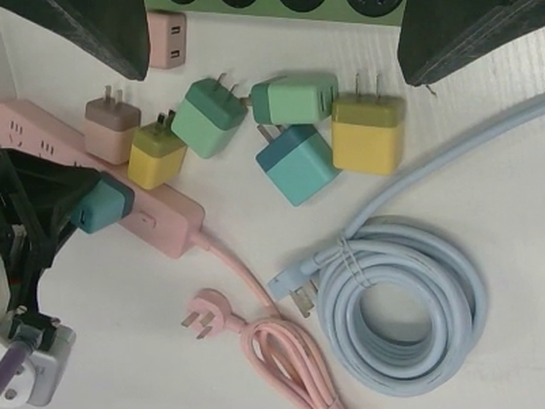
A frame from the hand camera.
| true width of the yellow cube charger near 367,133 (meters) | 0.045 |
